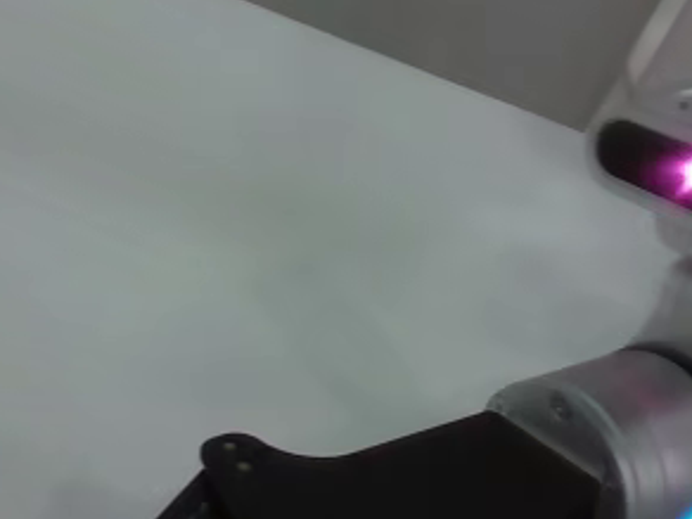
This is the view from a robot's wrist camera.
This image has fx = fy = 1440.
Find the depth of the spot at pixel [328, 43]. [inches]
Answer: About 30.7 in
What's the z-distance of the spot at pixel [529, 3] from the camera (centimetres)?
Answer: About 163.6 cm
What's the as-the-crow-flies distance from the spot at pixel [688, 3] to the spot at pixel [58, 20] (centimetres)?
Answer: About 116.9 cm
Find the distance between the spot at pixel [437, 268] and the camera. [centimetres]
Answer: About 65.8 cm
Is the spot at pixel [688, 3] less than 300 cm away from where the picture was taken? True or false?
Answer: True
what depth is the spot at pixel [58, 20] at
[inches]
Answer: About 27.5 in
